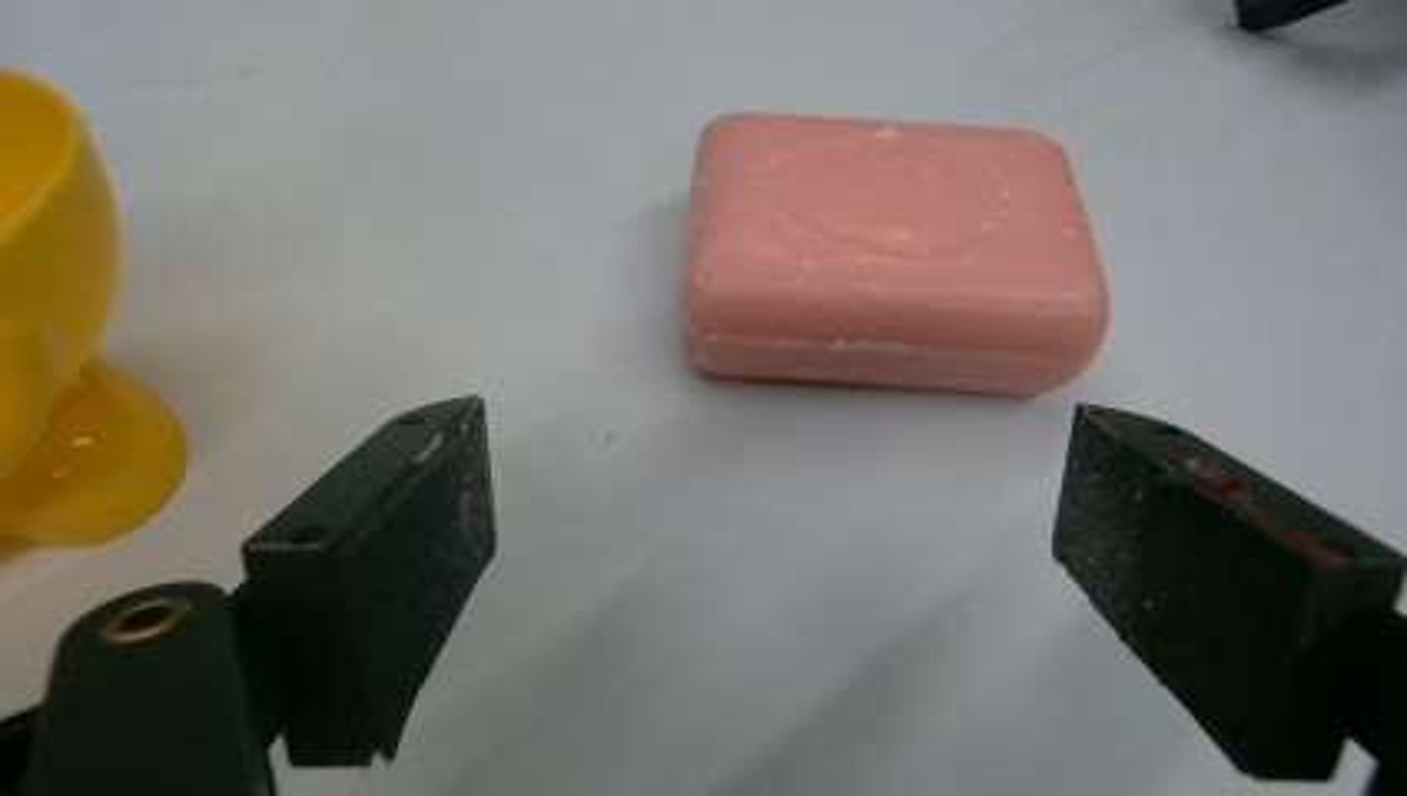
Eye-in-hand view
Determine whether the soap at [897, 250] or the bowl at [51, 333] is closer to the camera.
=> the bowl
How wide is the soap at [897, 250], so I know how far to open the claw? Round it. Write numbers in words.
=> seven centimetres
